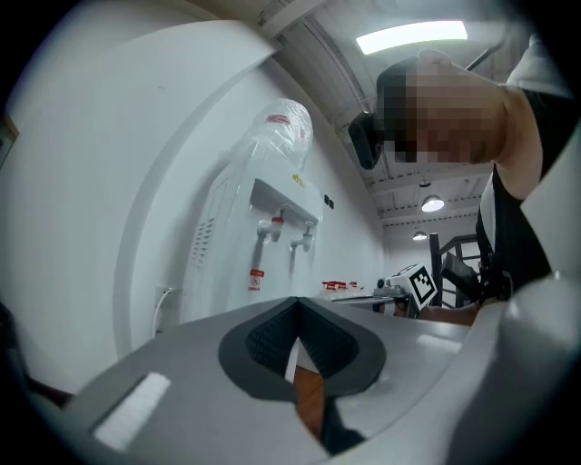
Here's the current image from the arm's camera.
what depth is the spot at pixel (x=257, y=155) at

roughly 263 mm

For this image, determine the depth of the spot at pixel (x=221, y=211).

roughly 248 mm

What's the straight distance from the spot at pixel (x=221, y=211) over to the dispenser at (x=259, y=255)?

roughly 122 mm

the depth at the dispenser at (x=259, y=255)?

roughly 289 mm

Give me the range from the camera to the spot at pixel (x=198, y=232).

roughly 343 mm

